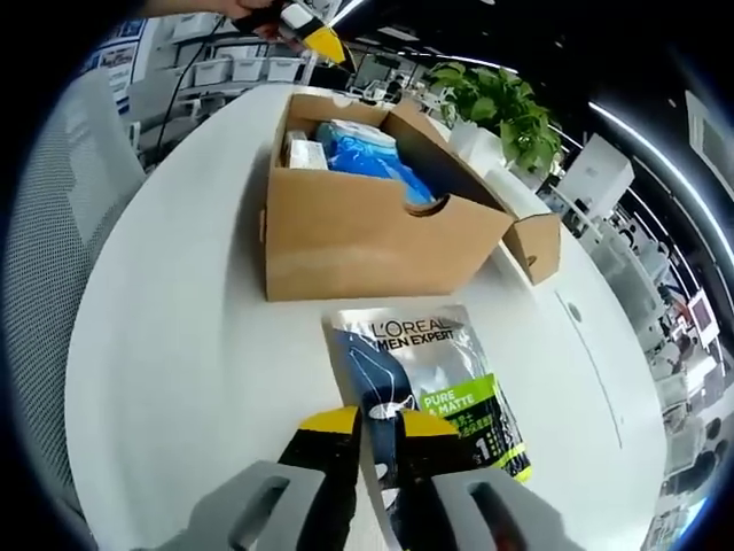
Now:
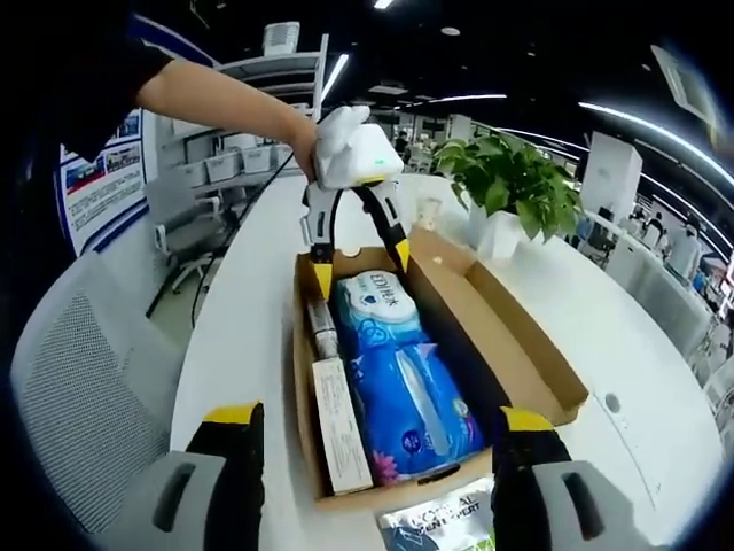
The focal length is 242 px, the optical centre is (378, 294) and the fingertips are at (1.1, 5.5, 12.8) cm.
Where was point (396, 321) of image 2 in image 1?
[377, 143]
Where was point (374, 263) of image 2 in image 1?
[360, 118]
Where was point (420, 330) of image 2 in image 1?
[397, 157]
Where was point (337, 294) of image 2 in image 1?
[320, 127]
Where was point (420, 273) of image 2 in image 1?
[402, 123]
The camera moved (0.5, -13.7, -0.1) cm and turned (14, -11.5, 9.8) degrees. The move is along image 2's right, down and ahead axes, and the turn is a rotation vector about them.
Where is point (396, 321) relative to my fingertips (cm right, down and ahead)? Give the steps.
In image 1: (377, 143)
Lens distortion: too large to triangulate
Estimated depth ≈ 25.9 cm
Right of the camera = (x - centre x) * depth / focal length = (396 - 378) * 25.9 / 242 = 1.9 cm
Down from the camera = (y - centre y) * depth / focal length = (321 - 294) * 25.9 / 242 = 2.9 cm
From the fingertips = (right, down, depth) - fingertips = (1.9, 2.9, 25.9) - (1.1, 5.5, 12.8) = (0.8, -2.6, 13.1) cm
Would the fingertips close on that exact spot? no
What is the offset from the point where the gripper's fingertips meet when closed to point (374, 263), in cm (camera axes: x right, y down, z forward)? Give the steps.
In image 1: (360, 118)
Lens distortion: too large to triangulate
Estimated depth ≈ 35.0 cm
Right of the camera = (x - centre x) * depth / focal length = (374 - 378) * 35.0 / 242 = -0.6 cm
Down from the camera = (y - centre y) * depth / focal length = (263 - 294) * 35.0 / 242 = -4.5 cm
From the fingertips = (right, down, depth) - fingertips = (-0.6, -4.5, 35.0) - (1.1, 5.5, 12.8) = (-1.7, -10.0, 22.2) cm
Would the fingertips close on that exact spot? no
